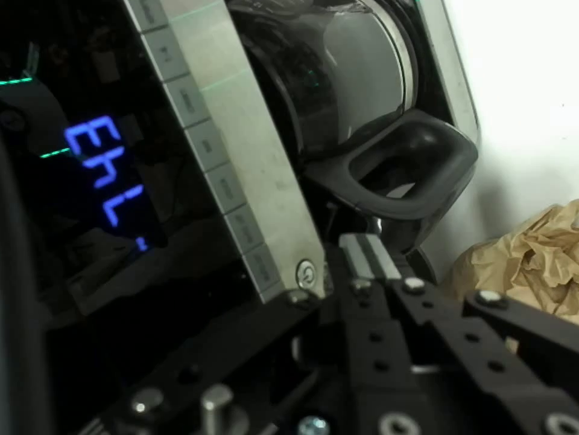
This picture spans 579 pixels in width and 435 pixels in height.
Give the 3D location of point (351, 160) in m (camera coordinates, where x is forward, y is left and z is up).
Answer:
(0.246, -0.034, 0.032)

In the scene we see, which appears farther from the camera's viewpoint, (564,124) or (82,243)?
(564,124)

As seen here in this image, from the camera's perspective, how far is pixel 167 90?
145mm

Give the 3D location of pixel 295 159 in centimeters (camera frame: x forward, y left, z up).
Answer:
(22.5, -0.3, 3.0)

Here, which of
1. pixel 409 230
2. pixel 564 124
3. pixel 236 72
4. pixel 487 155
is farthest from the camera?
pixel 487 155

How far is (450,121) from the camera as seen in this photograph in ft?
1.029

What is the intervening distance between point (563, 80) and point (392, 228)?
0.630ft

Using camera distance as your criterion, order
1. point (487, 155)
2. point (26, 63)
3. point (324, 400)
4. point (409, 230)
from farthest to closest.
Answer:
point (487, 155) > point (409, 230) > point (26, 63) > point (324, 400)

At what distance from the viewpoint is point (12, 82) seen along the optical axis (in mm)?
116

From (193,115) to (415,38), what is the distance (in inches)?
8.20

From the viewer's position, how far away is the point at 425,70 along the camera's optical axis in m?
0.306

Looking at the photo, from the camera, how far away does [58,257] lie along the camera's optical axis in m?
0.119

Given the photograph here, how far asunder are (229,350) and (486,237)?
1.109 feet

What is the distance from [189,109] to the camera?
15.0 centimetres

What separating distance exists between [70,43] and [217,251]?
0.077 m

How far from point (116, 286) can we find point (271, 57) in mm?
149

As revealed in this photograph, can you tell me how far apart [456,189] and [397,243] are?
59 mm

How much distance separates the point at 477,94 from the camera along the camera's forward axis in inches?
13.40

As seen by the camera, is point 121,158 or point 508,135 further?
point 508,135

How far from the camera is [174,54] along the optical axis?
0.485ft

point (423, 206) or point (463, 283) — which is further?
point (463, 283)

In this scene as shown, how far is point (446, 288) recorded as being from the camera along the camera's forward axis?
374 mm

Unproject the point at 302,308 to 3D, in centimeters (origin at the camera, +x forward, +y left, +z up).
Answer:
(11.6, -0.3, -2.4)
